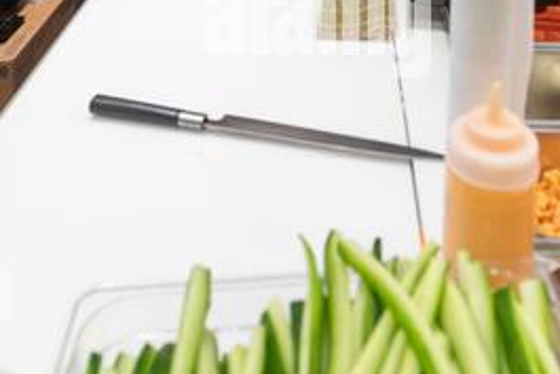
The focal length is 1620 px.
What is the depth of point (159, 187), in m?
1.64
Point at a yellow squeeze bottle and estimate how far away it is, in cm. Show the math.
Pixel: (493, 191)
Edge pixels: (493, 87), (497, 284)
Size in the image = √((497 − 493)² + (284 − 87)²) = 197 px
Real size ≈ 15.6 cm
Depth = focal length × real size ÷ size in the image = 1620 × 15.6 ÷ 197 = 128.3 cm
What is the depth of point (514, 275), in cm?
128.3
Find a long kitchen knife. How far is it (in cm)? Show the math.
Pixel: (252, 129)
Edge pixels: (91, 104), (438, 159)
Size in the image = √((438 − 91)² + (159 − 104)²) = 351 px
Real size ≈ 38.4 cm
Depth = focal length × real size ÷ size in the image = 1620 × 38.4 ÷ 351 = 177.2 cm
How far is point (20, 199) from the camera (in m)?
1.61
